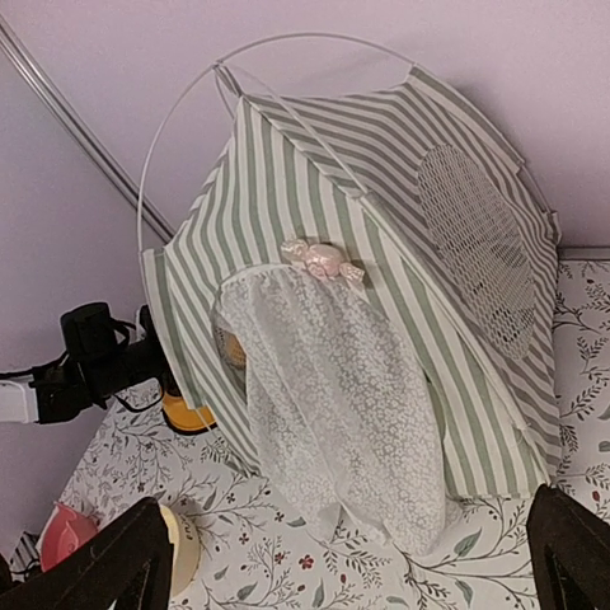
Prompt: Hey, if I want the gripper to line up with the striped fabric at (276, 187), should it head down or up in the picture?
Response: Up

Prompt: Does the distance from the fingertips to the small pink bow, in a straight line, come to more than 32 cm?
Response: Nope

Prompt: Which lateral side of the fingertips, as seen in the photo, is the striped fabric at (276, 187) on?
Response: Left

